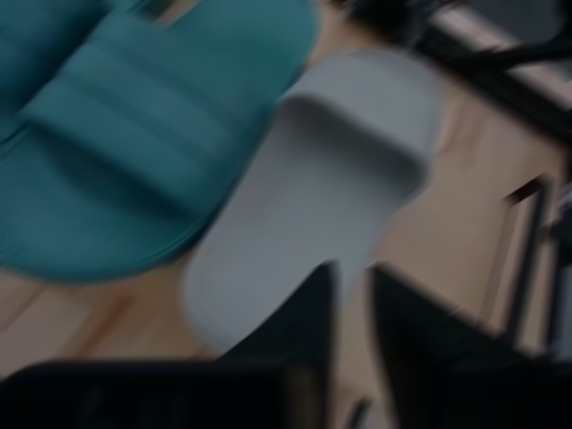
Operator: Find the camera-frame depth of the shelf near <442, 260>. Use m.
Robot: Roughly 0.261 m from the viewpoint.
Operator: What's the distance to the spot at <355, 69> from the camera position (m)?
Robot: About 0.240 m.
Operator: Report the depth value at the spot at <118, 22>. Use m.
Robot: Roughly 0.200 m from the viewpoint.
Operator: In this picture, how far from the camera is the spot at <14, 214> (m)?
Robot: 0.186 m from the camera.
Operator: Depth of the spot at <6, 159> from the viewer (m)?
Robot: That's 0.195 m.
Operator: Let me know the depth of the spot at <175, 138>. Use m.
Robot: 0.191 m or so.
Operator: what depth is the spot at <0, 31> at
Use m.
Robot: It's 0.193 m away.
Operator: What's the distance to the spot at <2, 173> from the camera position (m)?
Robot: The depth is 0.193 m.
